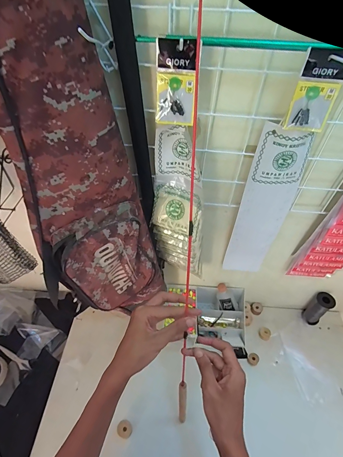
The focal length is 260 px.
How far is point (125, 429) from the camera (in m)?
0.613
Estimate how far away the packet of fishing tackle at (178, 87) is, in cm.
33.5
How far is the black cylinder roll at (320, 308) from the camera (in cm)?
78.0
